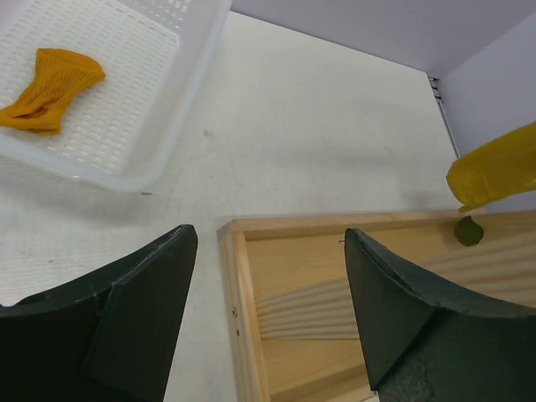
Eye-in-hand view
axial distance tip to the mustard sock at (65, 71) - 0.280 m
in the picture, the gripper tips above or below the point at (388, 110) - below
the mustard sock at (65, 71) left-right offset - left by 0.251 m
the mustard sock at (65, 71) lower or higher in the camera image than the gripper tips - higher
